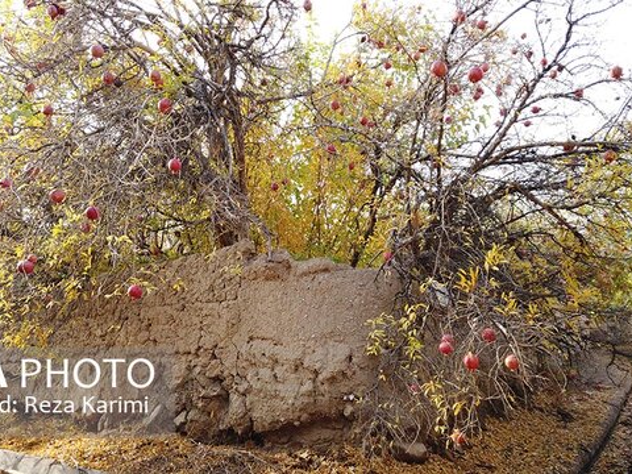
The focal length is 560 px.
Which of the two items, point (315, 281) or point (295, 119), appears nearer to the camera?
point (315, 281)

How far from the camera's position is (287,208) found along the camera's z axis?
4.76 m

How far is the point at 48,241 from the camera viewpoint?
359 cm

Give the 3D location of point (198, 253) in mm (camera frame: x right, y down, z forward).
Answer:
(-910, 127, 4304)

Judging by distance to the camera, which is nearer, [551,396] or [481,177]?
[481,177]

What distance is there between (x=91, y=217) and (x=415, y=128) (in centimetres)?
236

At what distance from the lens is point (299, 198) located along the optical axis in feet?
15.8

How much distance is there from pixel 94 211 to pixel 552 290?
330cm

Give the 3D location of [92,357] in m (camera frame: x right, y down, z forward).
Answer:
(-1.70, 0.92, 4.25)

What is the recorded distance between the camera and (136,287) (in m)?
3.03

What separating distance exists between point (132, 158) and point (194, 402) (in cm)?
170

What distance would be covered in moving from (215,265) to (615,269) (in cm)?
351

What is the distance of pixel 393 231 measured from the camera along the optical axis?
11.8 ft

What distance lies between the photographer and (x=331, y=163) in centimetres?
461

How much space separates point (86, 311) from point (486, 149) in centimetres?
330

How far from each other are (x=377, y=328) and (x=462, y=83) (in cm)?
194

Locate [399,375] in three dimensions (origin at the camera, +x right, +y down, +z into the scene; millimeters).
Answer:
(510, 847, 3413)

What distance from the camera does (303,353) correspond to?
3566 mm

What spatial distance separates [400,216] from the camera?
139 inches

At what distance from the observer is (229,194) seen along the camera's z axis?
12.5 feet

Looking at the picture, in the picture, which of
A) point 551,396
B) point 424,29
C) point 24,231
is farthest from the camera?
point 551,396

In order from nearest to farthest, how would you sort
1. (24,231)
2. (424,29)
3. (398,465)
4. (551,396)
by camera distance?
(398,465)
(24,231)
(424,29)
(551,396)
